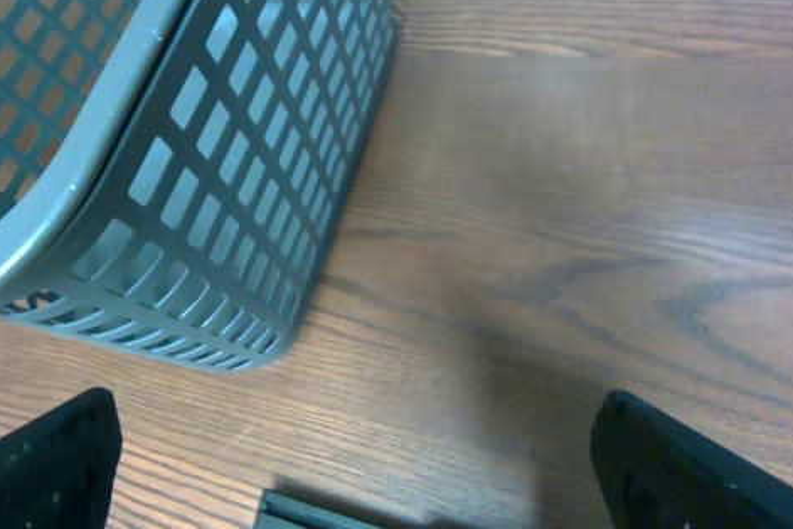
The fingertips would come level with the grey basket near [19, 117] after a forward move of 33.9 cm.
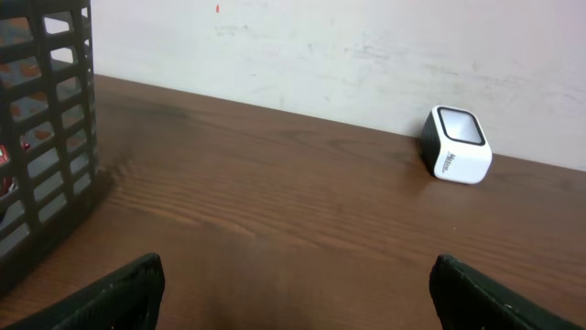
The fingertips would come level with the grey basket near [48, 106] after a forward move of 13.1 cm.
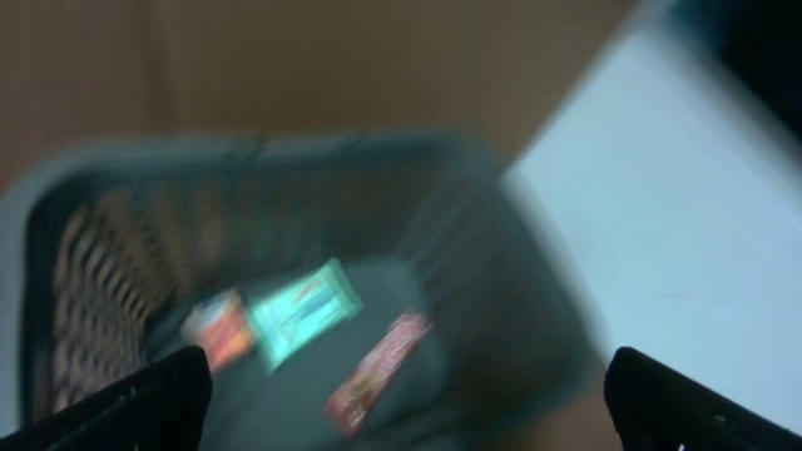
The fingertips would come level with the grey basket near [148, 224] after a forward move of 25.8 cm.
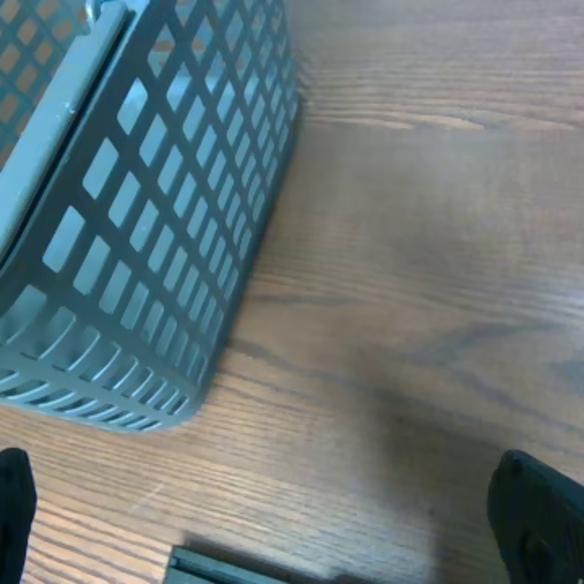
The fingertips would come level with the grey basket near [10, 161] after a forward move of 10.4 cm.
